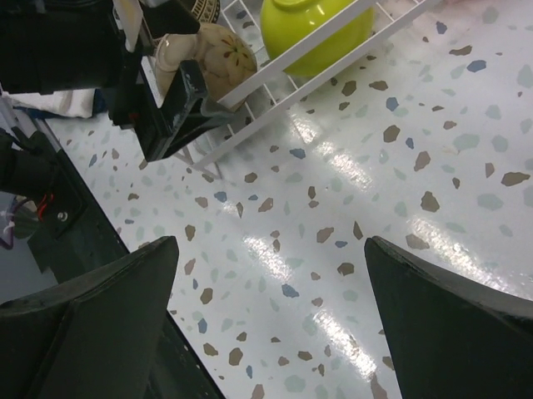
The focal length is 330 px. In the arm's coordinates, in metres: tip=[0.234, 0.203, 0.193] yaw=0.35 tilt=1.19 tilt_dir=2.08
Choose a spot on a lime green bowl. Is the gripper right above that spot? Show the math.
Lime green bowl: pixel (287, 20)
Spot straight below the gripper: (347, 273)
Error right in the image ≈ -0.017 m
Error up in the image ≈ 0.208 m
Image right, in the arm's axes = (cos(yaw), sin(yaw)) = (cos(0.35), sin(0.35)) = (0.939, 0.343)
Image up, in the arm's axes = (-sin(yaw), cos(yaw)) = (-0.343, 0.939)
Move = error right × image right + error up × image up = -0.017 × (0.939, 0.343) + 0.208 × (-0.343, 0.939) = (-0.087, 0.189) m
Goal = tip + move = (0.234, 0.203) + (-0.087, 0.189) = (0.147, 0.392) m
Length of the move = √((-0.087)² + 0.189²) = 0.208 m
Lined up (within 0.02 m)? 0.208 ≥ 0.02, so no
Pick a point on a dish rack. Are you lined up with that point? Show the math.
Dish rack: pixel (272, 91)
Spot straight below the gripper: (347, 273)
Error right in the image ≈ -0.072 m
Error up in the image ≈ 0.212 m
Image right, in the arm's axes = (cos(yaw), sin(yaw)) = (cos(0.35), sin(0.35)) = (0.939, 0.343)
Image up, in the arm's axes = (-sin(yaw), cos(yaw)) = (-0.343, 0.939)
Move = error right × image right + error up × image up = -0.072 × (0.939, 0.343) + 0.212 × (-0.343, 0.939) = (-0.140, 0.174) m
Goal = tip + move = (0.234, 0.203) + (-0.140, 0.174) = (0.094, 0.377) m
Length of the move = √((-0.140)² + 0.174²) = 0.223 m
Lined up (within 0.02 m)? 0.223 ≥ 0.02, so no
